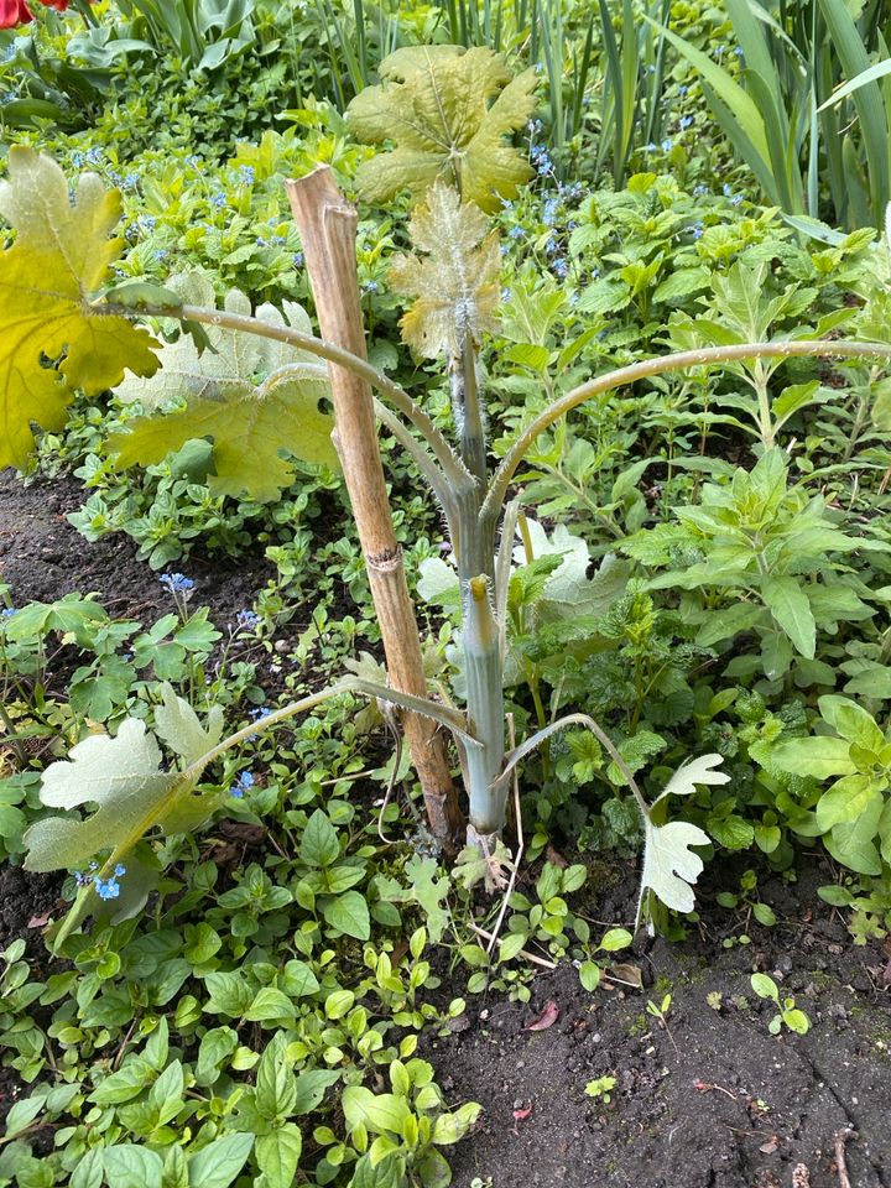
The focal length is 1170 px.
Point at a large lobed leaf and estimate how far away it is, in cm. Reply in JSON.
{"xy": [124, 802], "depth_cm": 55.4}
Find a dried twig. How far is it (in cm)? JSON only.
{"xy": [521, 951], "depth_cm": 63.0}
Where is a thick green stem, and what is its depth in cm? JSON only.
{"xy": [484, 708], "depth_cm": 57.0}
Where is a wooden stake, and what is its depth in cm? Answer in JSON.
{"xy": [369, 477], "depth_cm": 56.1}
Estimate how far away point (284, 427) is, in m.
0.578
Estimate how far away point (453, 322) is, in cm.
47.6
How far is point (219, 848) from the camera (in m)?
0.672
